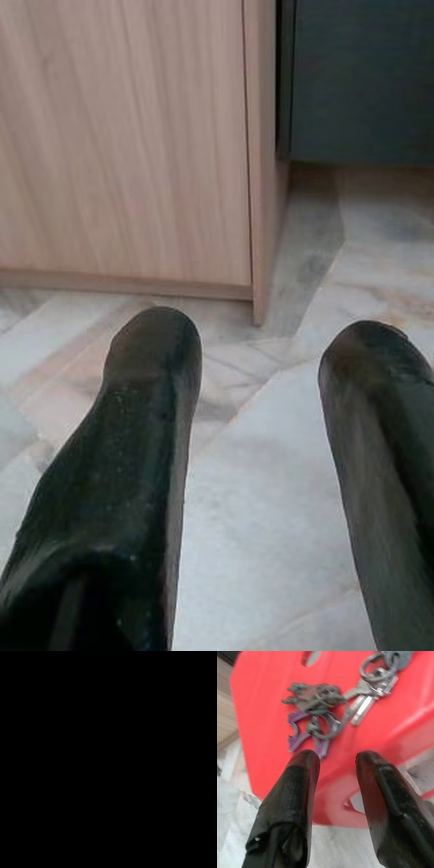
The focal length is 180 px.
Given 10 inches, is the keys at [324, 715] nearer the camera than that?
Yes

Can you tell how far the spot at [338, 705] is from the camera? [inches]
6.1 inches

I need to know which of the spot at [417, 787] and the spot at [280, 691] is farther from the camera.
The spot at [417, 787]

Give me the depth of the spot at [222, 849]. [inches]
35.4 inches

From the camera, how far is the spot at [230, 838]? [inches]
35.0 inches

